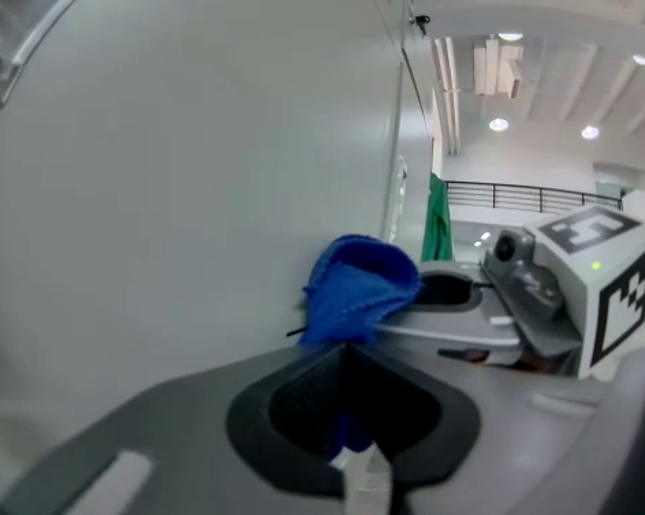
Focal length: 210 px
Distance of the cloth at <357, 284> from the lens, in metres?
Maybe 0.100 m.

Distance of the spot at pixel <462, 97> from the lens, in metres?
Maybe 3.161 m.

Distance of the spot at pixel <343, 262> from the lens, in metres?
Maybe 0.121 m.

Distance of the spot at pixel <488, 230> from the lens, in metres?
Maybe 4.486 m.

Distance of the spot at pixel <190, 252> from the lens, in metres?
Maybe 0.064 m.

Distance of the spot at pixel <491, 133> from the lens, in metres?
Maybe 3.862 m.

